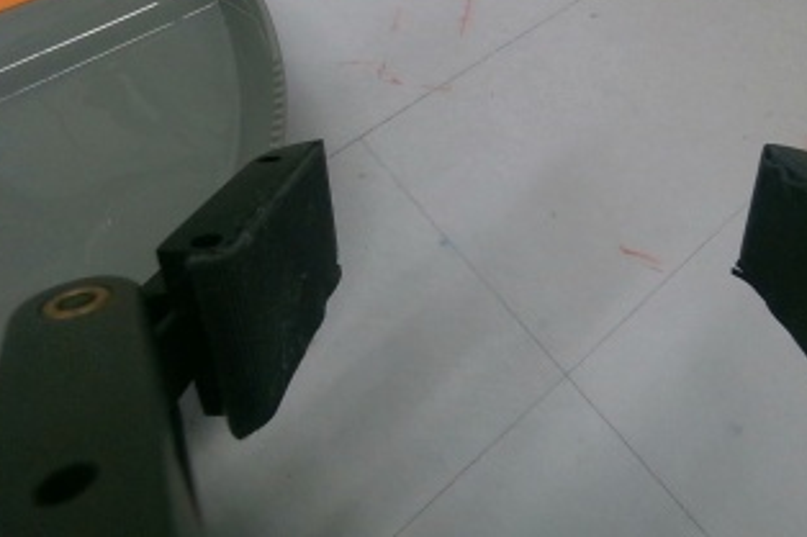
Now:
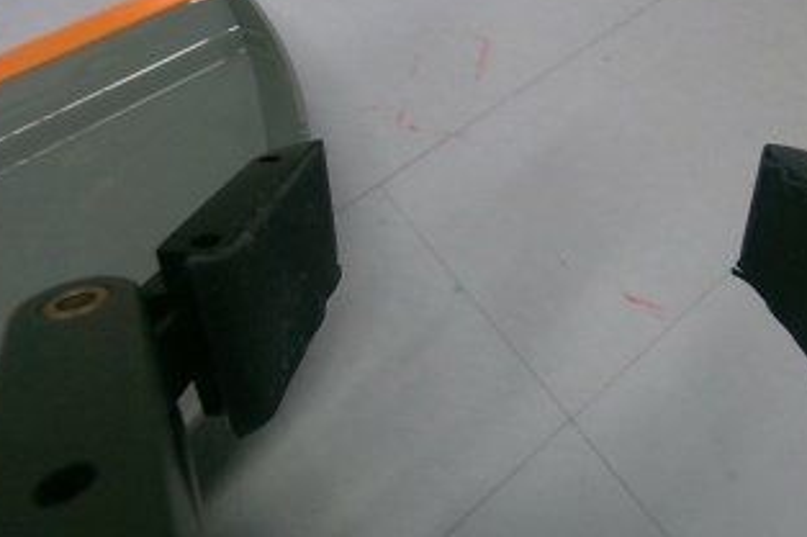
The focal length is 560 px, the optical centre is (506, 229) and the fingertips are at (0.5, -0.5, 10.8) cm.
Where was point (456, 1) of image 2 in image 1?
out of view
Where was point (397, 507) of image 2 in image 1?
[381, 469]
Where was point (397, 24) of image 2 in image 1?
out of view
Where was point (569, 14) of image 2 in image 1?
out of view
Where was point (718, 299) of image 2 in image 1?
[716, 250]
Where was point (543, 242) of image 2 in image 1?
[532, 195]
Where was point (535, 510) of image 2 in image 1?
[531, 468]
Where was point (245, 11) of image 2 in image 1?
out of view
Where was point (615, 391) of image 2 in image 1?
[612, 345]
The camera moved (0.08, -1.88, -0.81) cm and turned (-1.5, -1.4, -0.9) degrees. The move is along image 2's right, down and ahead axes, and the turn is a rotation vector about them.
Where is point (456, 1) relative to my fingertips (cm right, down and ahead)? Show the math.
Same point in image 1: out of view, so can't triangulate
Depth ≈ 20.7 cm
Right of the camera = (x - centre x) × depth / focal length = (456 - 506) × 20.7 / 560 = -1.8 cm
Down from the camera = (y - centre y) × depth / focal length = (1 - 229) × 20.7 / 560 = -8.4 cm
Offset = (right, down, depth) - fingertips = (-1.8, -8.4, 20.7) - (0.5, -0.5, 10.8) = (-2.3, -7.9, 9.9) cm
Would the fingertips close on that exact spot? no
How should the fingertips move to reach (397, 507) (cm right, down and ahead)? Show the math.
Same point in image 1: (381, 469)
Lens distortion: small
Without the rotation = (381, 469) rotated by (1.5, 1.4, 0.9) degrees = (393, 449)
Parallax in y = 449 - 507 = -58 px
Pixels from centre = 449 - 229 = 220 px
Depth = (focal length × move down - pixels from centre × move ahead) / parallax = (560 × (-1.88) - 220 × (-0.81)) / (-58) = (-1052.8 - (-178.2)) / (-58) = -874.6 / (-58) = 15.1 cm
Right of the camera = (x - centre x) × depth / focal length = (397 - 506) × 15.1 / 560 = -2.9 cm
Down from the camera = (y - centre y) × depth / focal length = (507 - 229) × 15.1 / 560 = 7.5 cm
Offset = (right, down, depth) - fingertips = (-2.9, 7.5, 15.1) - (0.5, -0.5, 10.8) = (-3.4, 8.0, 4.3) cm
Would the fingertips close on that exact spot? no
